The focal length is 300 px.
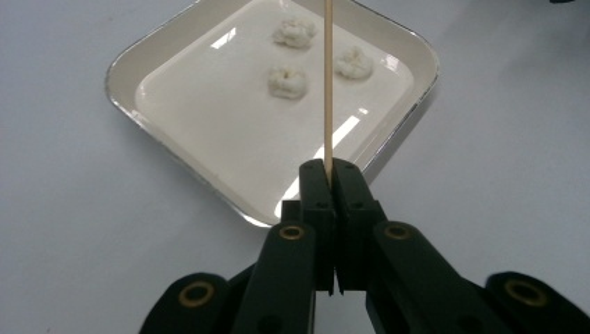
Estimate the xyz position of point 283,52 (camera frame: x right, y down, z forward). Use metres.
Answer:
(-0.008, -0.075, 0.197)

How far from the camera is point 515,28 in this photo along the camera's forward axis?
8.45 inches

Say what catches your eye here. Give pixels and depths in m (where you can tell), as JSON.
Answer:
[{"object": "thin wooden skewer", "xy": [327, 84]}, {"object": "square white tray", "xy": [205, 138], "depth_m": 0.168}]

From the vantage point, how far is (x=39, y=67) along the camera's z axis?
0.629 feet

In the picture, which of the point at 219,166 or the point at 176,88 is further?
the point at 176,88

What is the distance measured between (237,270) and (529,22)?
26.1cm

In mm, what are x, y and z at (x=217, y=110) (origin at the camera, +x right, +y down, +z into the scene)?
(-45, -33, 176)

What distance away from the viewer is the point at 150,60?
0.604 feet

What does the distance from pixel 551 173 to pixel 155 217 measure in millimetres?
212

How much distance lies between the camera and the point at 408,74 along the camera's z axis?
19.0cm

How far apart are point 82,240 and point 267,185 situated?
9.2cm

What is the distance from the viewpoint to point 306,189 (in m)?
0.085

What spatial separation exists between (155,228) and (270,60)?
121 mm

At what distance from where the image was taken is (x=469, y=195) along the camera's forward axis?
0.158m

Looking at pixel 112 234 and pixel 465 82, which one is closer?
pixel 112 234

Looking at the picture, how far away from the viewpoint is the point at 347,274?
75mm

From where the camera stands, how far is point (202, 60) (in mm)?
193

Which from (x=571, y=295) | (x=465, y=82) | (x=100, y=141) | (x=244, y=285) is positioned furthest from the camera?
(x=465, y=82)
